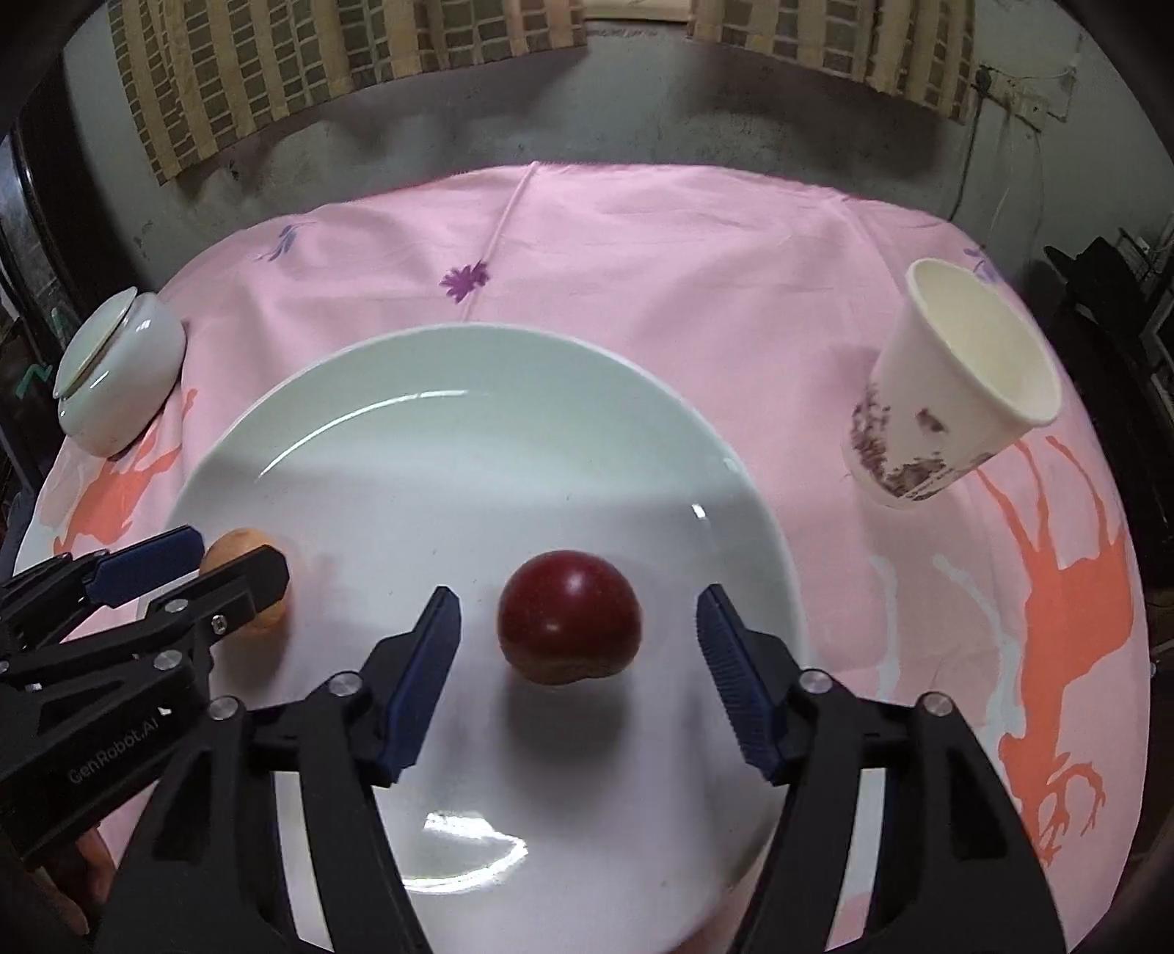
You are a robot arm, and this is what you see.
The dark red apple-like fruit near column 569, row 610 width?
40 mm
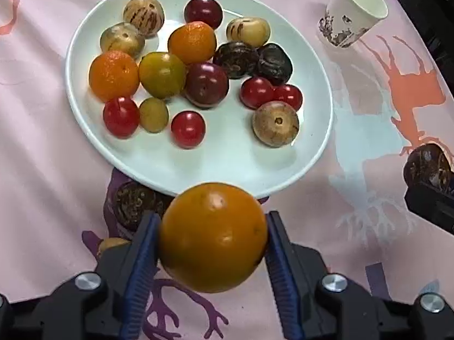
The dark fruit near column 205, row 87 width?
38 mm
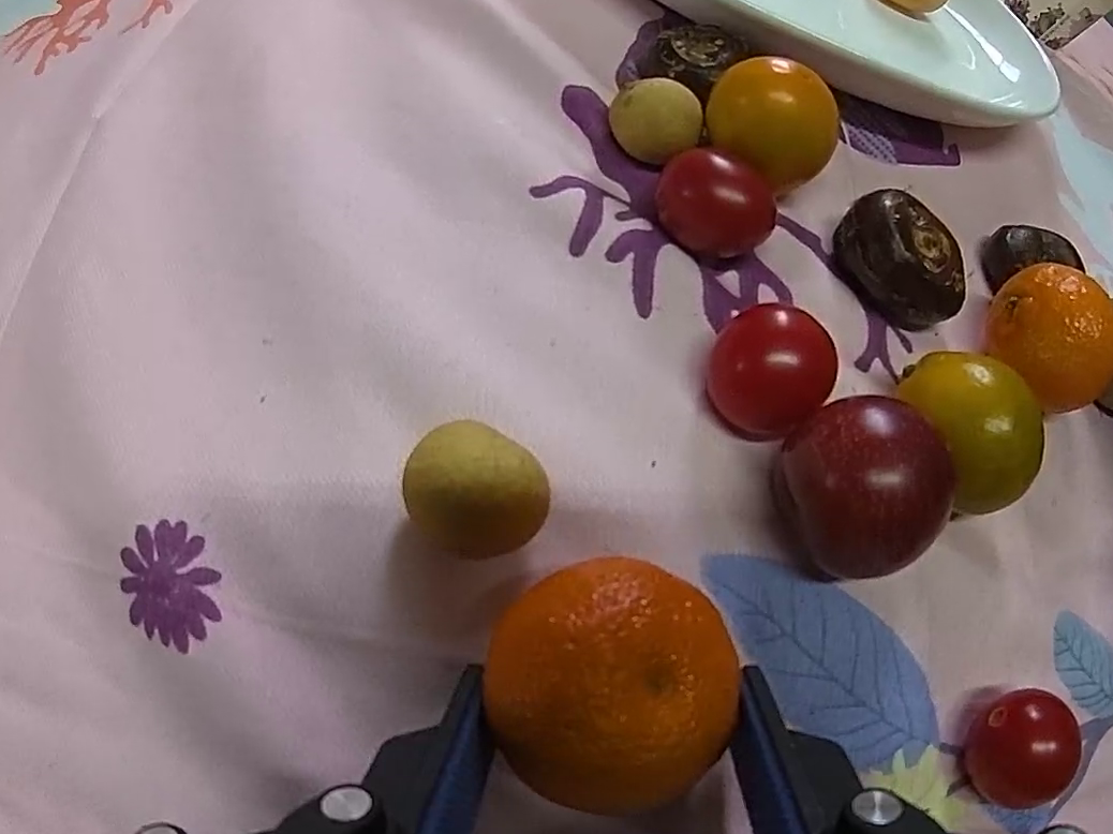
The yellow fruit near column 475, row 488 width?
28 mm
